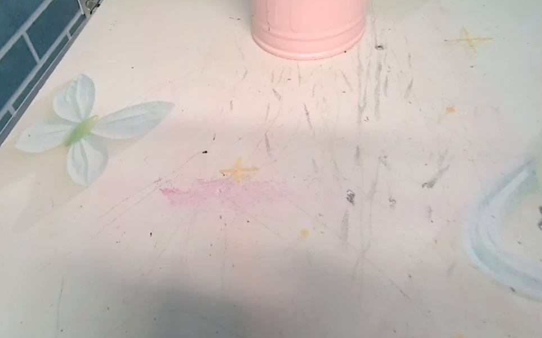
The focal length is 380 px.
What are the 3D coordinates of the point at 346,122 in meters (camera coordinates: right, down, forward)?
(0.046, -0.028, 0.254)

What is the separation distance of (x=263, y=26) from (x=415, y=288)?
0.636 ft

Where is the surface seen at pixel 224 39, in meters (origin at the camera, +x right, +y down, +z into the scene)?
(-0.042, -0.106, 0.320)

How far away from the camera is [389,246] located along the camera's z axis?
0.206 meters

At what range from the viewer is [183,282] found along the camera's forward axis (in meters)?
0.193

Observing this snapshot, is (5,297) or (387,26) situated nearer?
(5,297)

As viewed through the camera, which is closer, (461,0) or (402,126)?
(402,126)

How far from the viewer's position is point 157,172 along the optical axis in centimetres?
23.3

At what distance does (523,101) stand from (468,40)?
62mm

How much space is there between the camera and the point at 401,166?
0.767 ft

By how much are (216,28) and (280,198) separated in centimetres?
18.2

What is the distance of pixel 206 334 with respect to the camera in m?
0.179

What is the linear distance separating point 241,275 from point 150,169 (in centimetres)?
8.9

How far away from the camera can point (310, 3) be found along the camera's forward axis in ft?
0.859

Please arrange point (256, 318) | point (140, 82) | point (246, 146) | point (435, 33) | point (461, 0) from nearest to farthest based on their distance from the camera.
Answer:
point (256, 318) → point (246, 146) → point (140, 82) → point (435, 33) → point (461, 0)

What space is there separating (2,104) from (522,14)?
46.6cm

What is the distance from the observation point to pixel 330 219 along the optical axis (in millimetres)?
215

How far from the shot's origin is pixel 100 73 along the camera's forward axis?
11.46 inches

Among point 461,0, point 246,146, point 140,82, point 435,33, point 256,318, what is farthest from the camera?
point 461,0

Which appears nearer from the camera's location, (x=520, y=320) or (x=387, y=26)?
(x=520, y=320)

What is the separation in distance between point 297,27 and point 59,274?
0.217 metres

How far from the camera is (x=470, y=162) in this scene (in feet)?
0.773

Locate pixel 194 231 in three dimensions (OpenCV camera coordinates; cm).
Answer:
(-4.4, 3.3, 20.9)
